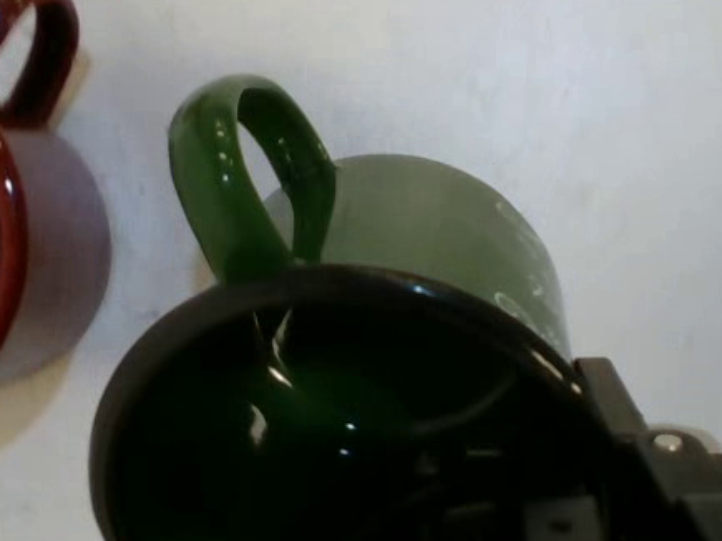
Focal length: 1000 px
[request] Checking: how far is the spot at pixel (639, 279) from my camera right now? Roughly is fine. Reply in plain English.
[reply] Roughly 12 inches.
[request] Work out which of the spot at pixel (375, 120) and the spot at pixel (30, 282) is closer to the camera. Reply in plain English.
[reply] Going with the spot at pixel (30, 282).
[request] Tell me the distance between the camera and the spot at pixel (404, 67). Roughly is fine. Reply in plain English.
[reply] Its depth is about 12 inches.
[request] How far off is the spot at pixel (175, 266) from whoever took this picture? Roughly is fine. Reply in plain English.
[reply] That's 12 inches.
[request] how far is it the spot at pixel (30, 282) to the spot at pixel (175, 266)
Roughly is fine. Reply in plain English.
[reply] Roughly 4 inches.
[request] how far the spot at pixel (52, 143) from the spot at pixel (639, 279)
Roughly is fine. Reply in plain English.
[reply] Estimated: 7 inches.
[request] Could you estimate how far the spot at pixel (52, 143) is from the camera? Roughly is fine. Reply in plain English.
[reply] It's roughly 11 inches from the lens.
